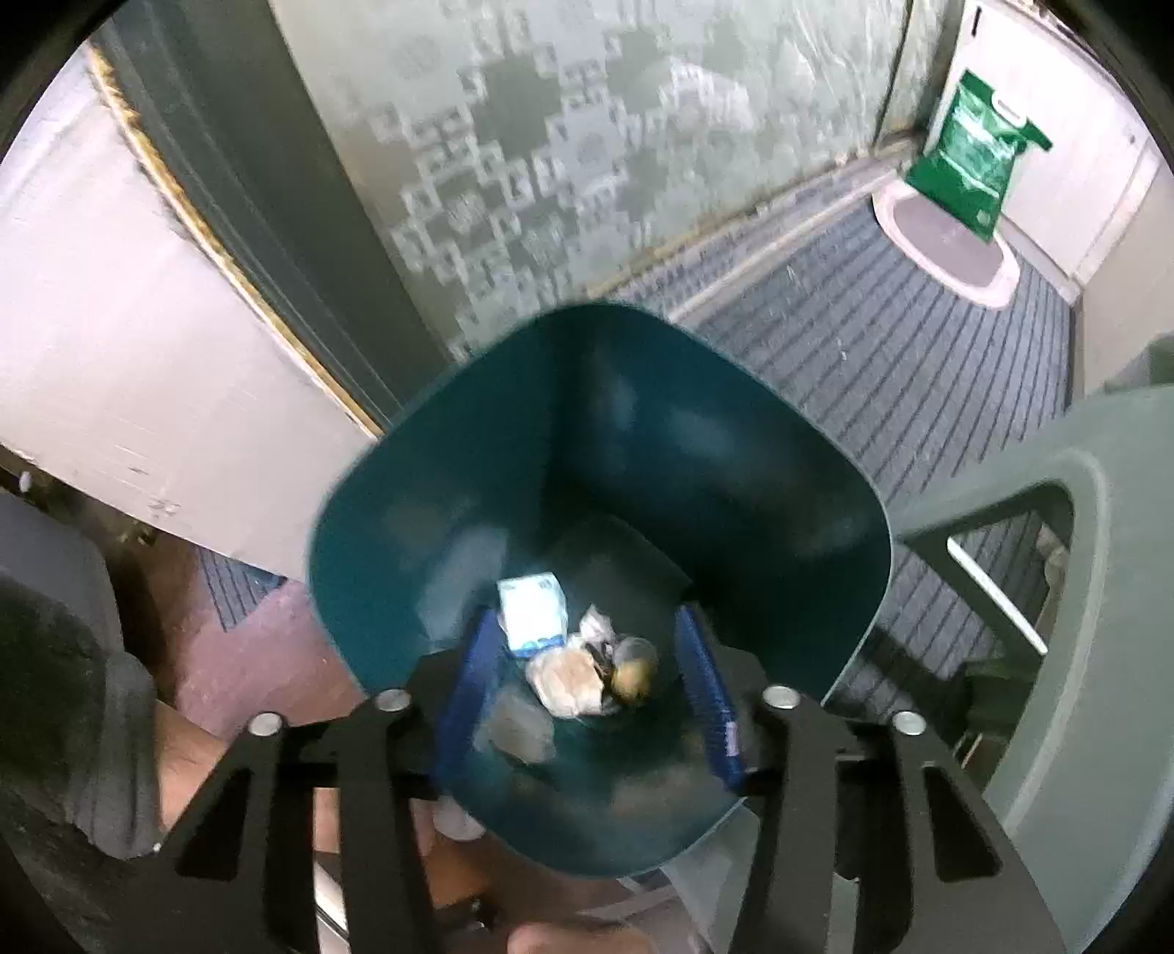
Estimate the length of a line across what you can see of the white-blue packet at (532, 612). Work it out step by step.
Real span ≈ 7.4 cm
Edge pixels: (526, 576), (540, 652)
Apparent span = √((540 − 526)² + (652 − 576)²) = 77 px
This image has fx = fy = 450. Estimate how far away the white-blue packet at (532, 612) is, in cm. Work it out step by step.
Depth = focal length × real span / apparent span = 450 × 7.4 / 77 = 43.2 cm
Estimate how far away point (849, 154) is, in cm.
50.6
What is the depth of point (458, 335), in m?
0.329
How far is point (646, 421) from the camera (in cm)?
28.5
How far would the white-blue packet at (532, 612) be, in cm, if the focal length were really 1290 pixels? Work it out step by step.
Depth = focal length × real span / apparent span = 1290 × 7.4 / 77 = 124.0 cm
